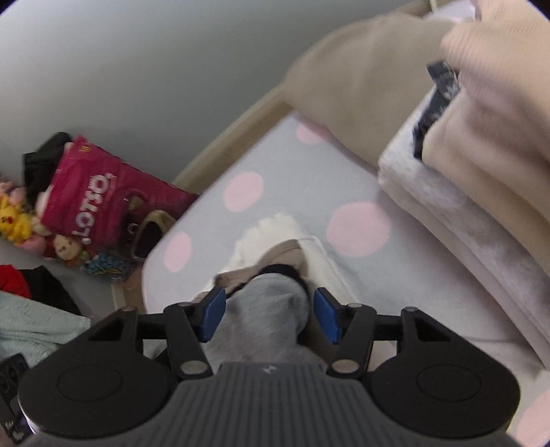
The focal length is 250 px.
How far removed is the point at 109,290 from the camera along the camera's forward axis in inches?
47.47

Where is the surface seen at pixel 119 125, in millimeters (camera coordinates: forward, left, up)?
(912, 661, 464)

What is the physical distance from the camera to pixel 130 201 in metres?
0.898

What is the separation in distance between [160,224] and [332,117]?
0.889 metres

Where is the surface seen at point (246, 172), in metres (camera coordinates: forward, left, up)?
(0.411, 0.039, 0.096)

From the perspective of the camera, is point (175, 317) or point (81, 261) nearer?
point (175, 317)

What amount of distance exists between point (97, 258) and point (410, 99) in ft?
4.313

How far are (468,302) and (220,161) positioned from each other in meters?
1.262

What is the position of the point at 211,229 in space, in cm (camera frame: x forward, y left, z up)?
(40.5, 9.5, 0.4)

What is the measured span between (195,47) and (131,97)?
1.101 ft

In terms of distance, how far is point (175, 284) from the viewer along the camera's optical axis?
1.325 feet

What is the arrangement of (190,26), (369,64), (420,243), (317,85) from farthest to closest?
1. (190,26)
2. (317,85)
3. (369,64)
4. (420,243)

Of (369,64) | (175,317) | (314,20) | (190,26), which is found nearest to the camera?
(175,317)

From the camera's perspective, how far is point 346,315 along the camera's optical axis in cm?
9.4

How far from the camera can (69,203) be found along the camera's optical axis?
72.9cm

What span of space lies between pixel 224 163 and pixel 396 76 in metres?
1.133

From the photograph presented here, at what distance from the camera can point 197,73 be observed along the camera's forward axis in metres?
0.916

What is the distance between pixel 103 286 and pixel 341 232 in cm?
138.2

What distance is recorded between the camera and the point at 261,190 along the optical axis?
1.251 feet

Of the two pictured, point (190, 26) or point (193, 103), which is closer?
point (190, 26)

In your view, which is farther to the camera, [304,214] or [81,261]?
[81,261]

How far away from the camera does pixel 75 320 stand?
2.416ft

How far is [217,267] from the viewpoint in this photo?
369mm
